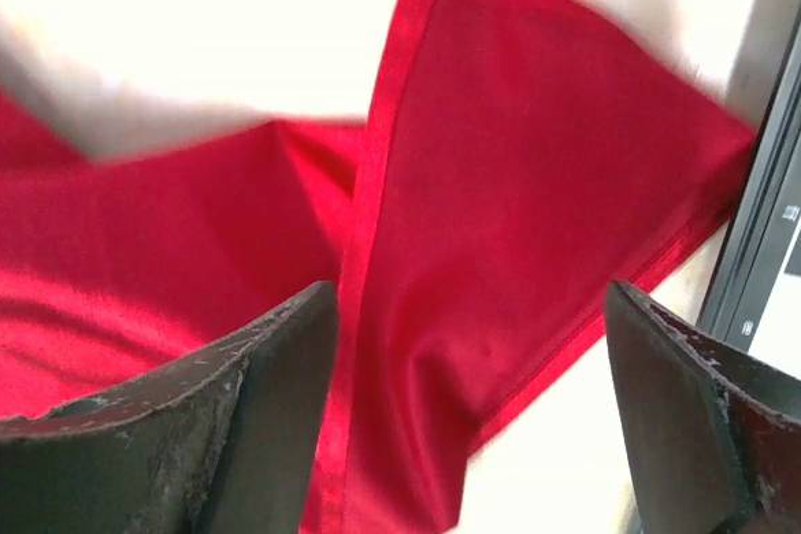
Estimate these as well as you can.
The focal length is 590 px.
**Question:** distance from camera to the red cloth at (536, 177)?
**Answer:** Approximately 174 millimeters.

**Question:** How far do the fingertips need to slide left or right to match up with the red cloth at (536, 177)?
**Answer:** Around 19 millimeters right.

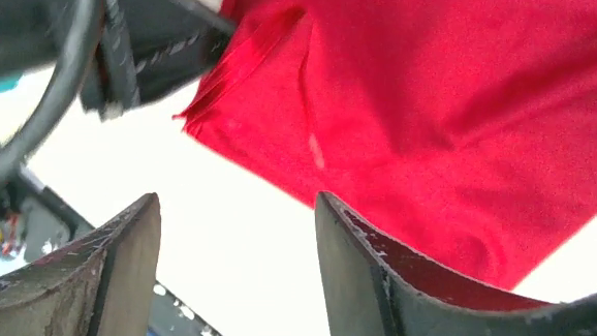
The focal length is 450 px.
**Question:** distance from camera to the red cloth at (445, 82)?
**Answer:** Approximately 231 millimeters.

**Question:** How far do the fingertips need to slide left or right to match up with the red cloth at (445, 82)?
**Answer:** Around 106 millimeters right.

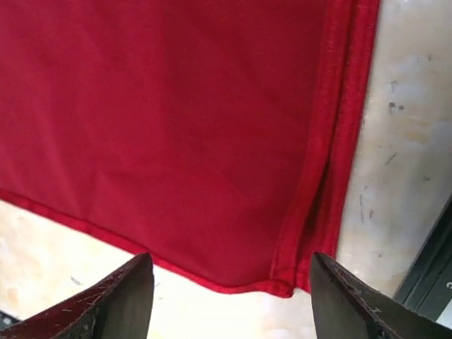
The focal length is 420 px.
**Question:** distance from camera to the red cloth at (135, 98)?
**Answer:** Approximately 183 millimeters.

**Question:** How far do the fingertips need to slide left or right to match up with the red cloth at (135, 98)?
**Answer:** Around 43 millimeters left.

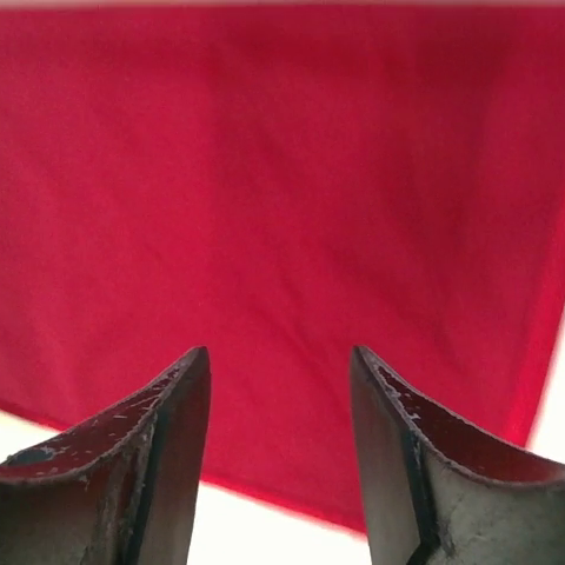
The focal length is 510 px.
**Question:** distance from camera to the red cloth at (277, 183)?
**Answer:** Approximately 203 millimeters.

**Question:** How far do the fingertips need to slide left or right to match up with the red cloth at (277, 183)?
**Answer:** Around 2 millimeters left.

